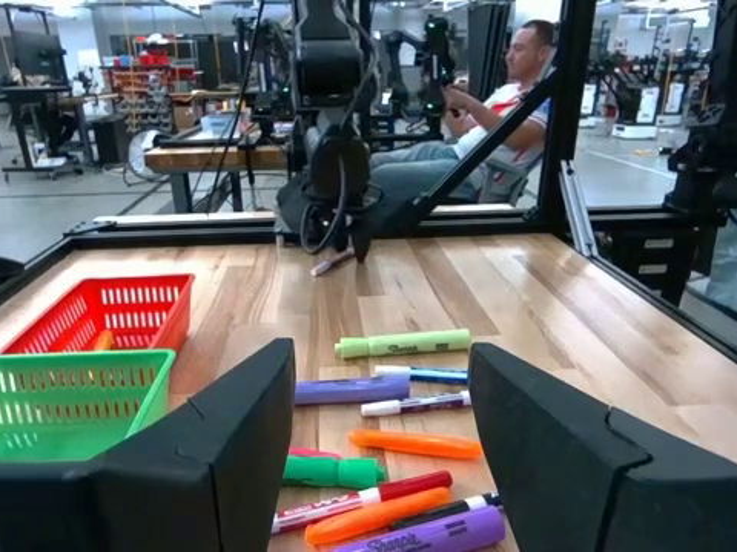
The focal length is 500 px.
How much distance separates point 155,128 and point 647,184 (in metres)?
4.040

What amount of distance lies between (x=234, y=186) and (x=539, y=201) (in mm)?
1484

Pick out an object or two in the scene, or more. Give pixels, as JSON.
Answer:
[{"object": "person", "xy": [512, 77]}]

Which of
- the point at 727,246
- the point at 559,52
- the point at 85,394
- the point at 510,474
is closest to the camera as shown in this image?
the point at 510,474

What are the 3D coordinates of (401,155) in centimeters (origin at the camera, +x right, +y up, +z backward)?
(12.5, 46.5, -193.8)

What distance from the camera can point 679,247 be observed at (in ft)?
2.679

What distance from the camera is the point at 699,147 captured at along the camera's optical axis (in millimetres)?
772

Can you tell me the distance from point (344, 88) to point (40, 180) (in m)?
5.547

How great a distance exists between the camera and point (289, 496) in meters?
0.301

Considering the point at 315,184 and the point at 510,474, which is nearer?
the point at 510,474

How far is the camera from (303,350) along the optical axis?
0.464 m

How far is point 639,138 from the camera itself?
4.762 metres

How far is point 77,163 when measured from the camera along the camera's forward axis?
15.759ft

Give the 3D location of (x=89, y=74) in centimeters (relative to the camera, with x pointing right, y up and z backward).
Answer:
(-248.9, 180.2, -432.1)

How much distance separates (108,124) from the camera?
441.7cm

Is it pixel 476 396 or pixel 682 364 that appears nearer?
pixel 476 396

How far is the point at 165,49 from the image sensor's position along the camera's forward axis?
4217 millimetres

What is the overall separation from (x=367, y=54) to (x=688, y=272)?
0.646m
